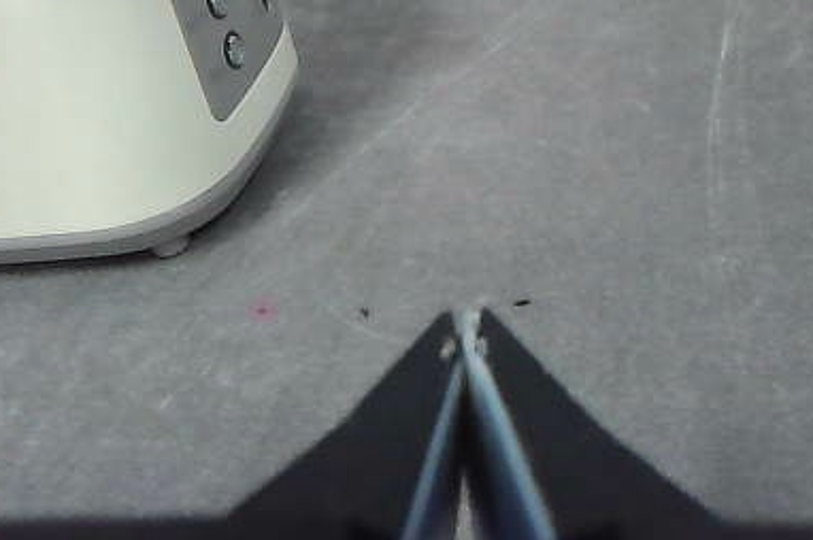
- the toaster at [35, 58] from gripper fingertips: 23.4cm
